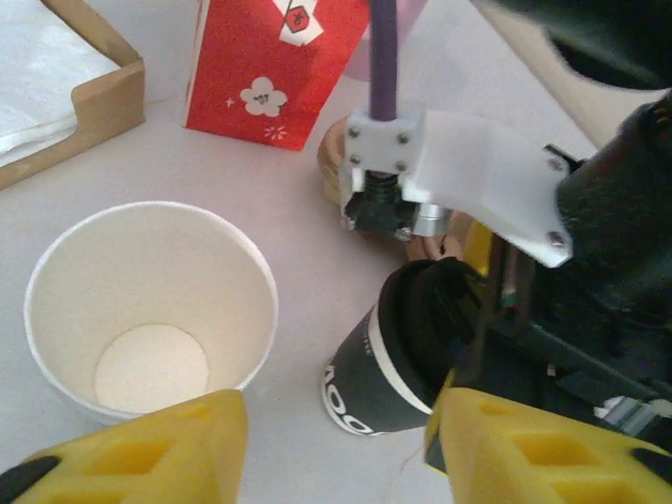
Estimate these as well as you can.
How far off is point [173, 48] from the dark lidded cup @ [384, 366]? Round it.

Somewhere around 15 inches.

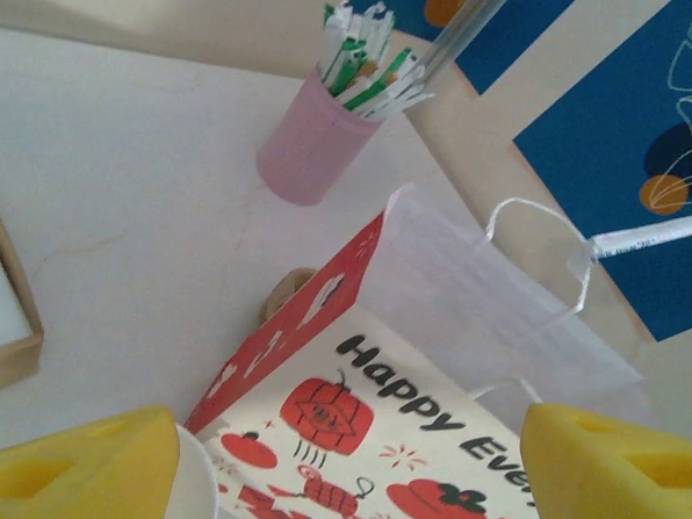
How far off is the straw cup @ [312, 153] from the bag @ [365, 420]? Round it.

Somewhere around 15 inches.

